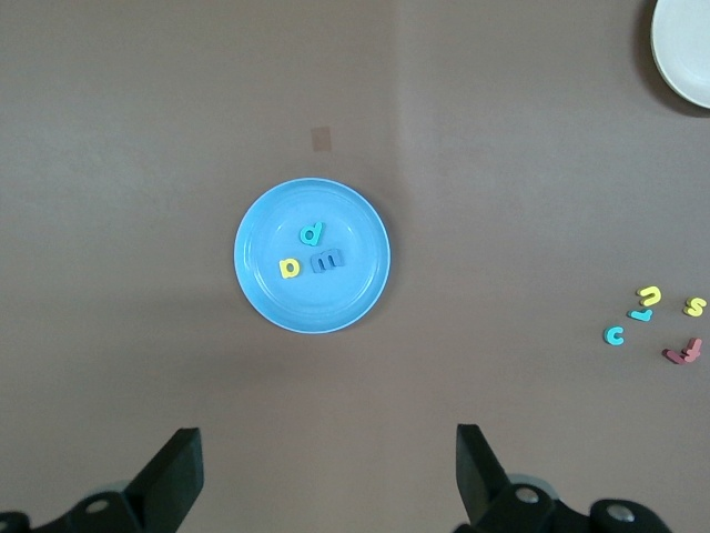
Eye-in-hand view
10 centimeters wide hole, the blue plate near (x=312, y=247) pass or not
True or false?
false
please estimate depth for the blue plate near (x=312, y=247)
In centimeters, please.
56.2 centimeters
